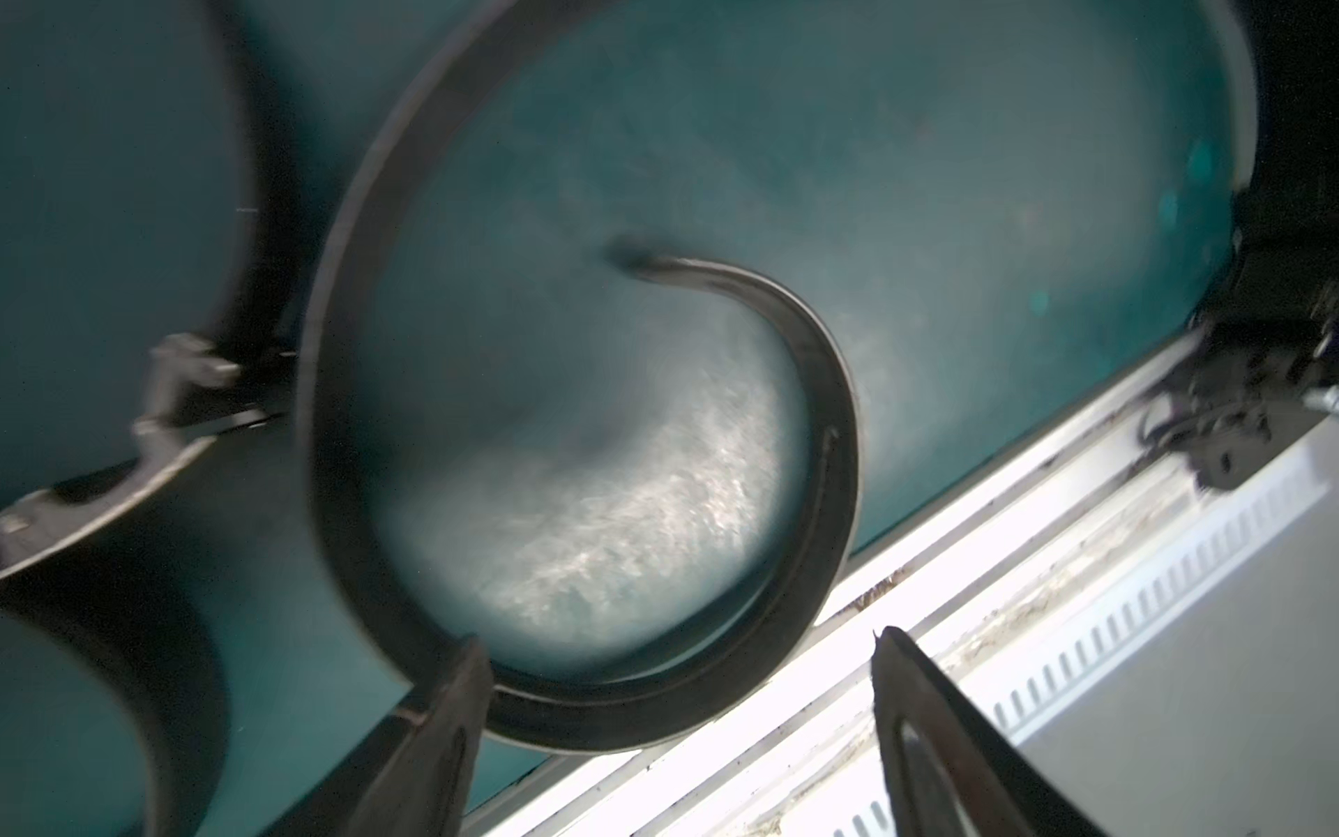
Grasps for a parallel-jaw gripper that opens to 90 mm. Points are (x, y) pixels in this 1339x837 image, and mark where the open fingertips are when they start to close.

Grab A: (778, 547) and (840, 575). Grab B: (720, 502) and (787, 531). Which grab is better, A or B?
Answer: A

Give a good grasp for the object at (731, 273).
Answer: [[729, 583], [834, 624]]

